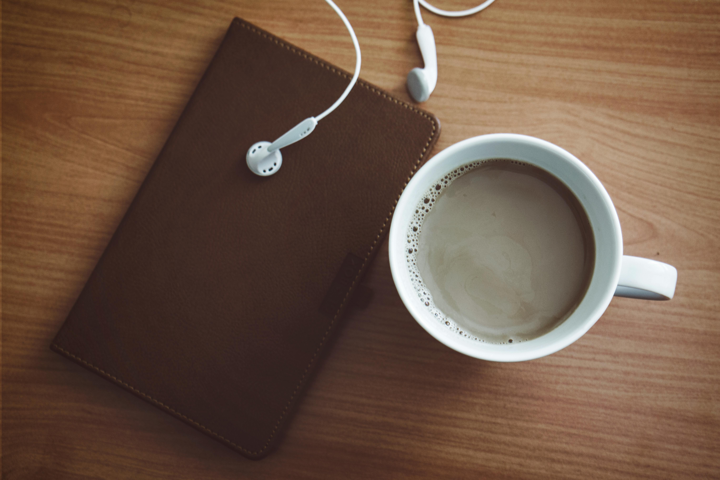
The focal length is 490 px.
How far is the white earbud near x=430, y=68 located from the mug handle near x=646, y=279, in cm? about 14.2 centimeters
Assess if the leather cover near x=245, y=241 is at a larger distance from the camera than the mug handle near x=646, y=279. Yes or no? yes
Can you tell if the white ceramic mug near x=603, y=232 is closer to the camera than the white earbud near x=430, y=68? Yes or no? yes
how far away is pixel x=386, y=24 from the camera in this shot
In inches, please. about 10.3 inches
